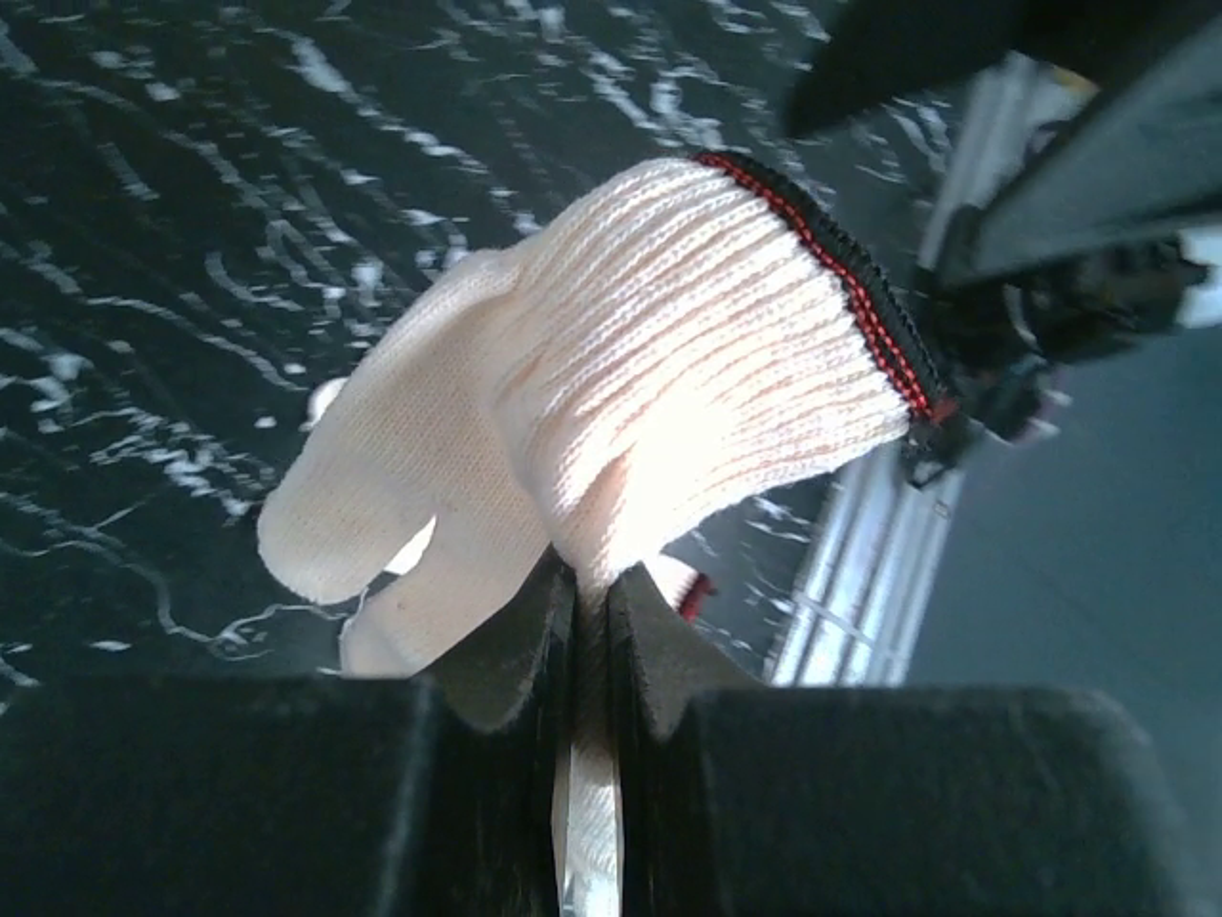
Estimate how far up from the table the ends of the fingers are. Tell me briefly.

I'd estimate 0.205 metres.

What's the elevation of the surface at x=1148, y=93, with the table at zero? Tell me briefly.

It's 0.279 metres up.

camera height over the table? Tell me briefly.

The camera is at 0.339 metres.

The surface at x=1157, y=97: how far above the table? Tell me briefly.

It's 0.279 metres up.

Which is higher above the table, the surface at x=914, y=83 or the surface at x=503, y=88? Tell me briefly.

It's the surface at x=914, y=83.

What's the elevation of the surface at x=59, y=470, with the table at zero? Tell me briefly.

It's 0.000 metres up.

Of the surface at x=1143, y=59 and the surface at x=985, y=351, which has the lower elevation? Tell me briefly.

It's the surface at x=985, y=351.

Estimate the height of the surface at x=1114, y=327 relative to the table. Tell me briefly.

It's 0.121 metres up.

